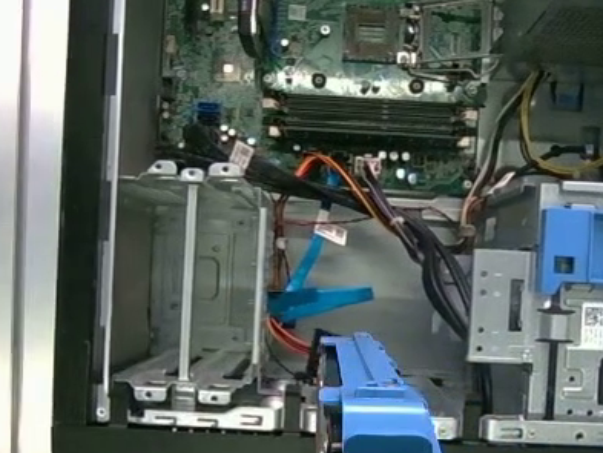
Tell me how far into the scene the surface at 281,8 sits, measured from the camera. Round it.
That's 0.49 metres.
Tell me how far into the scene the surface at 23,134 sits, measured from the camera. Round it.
That's 0.51 metres.
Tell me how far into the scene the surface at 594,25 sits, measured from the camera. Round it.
That's 0.37 metres.
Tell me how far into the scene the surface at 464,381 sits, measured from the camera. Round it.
That's 0.47 metres.
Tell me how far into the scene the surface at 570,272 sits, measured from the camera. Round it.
That's 0.31 metres.
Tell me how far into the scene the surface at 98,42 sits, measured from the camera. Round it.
That's 0.33 metres.
